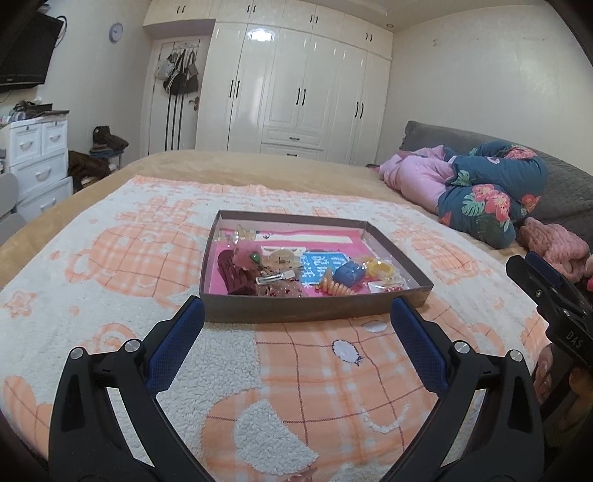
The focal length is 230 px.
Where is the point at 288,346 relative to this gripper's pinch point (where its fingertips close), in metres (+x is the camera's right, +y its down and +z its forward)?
(-0.007, 0.069, 0.069)

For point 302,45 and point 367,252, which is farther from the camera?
point 302,45

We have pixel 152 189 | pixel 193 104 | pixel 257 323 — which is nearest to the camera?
pixel 257 323

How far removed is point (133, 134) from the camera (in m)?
2.27

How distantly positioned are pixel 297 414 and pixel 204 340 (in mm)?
107

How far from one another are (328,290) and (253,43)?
290.1 cm

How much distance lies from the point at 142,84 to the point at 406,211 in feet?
11.38

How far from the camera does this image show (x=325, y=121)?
2571 mm

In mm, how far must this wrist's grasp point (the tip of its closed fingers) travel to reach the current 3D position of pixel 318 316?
121

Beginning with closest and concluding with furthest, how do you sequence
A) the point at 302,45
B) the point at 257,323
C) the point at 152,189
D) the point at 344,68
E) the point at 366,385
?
the point at 366,385 → the point at 257,323 → the point at 152,189 → the point at 302,45 → the point at 344,68

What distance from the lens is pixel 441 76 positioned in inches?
62.04

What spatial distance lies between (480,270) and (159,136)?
3.56 meters

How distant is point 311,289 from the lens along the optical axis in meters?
0.29

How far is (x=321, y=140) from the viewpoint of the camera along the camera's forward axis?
2.67 metres

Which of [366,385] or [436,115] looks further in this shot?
[436,115]

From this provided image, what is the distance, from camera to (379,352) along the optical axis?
0.20 m

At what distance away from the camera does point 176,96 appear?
94.47 inches

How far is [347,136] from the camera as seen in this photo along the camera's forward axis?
8.904 ft

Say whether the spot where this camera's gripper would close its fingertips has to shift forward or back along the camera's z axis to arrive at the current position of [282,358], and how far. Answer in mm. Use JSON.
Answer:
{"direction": "forward", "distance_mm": 53}

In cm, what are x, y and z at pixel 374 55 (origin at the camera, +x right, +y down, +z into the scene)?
(106.4, -244.6, 223.7)

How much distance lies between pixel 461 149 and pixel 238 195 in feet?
5.66

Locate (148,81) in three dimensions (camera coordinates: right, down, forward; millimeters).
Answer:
(-2077, -2185, 2148)

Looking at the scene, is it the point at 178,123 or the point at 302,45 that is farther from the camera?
the point at 178,123

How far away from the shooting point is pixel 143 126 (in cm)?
245.2

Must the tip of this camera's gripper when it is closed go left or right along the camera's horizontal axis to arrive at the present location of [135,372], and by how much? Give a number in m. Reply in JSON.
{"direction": "left", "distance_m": 0.048}

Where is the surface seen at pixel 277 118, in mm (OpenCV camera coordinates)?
(-227, -1393, 2441)

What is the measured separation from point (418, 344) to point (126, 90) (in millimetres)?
3196
